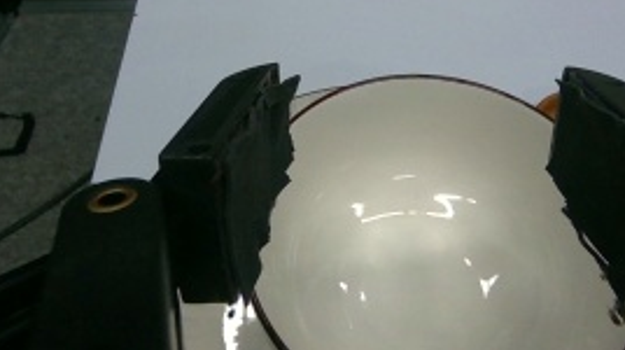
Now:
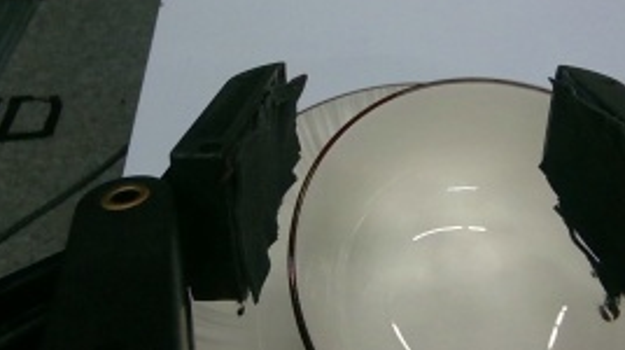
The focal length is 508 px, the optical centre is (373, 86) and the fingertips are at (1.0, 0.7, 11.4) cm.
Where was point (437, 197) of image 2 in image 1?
[403, 191]
